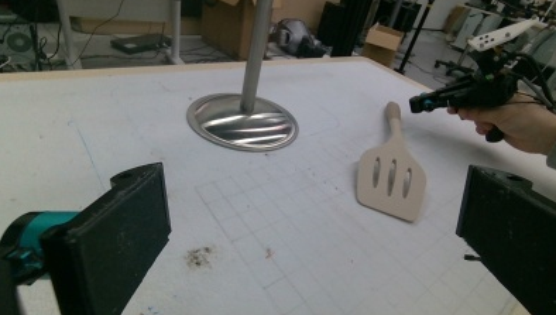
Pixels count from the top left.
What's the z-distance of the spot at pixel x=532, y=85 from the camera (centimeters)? about 41.8 cm
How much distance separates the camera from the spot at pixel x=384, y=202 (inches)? about 13.0 in
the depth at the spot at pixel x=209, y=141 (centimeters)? about 36.2 cm
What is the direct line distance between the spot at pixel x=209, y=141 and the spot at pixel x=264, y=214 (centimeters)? about 12.4 cm
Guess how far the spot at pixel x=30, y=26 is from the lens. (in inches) about 52.5 in
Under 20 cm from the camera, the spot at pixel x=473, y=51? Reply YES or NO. NO
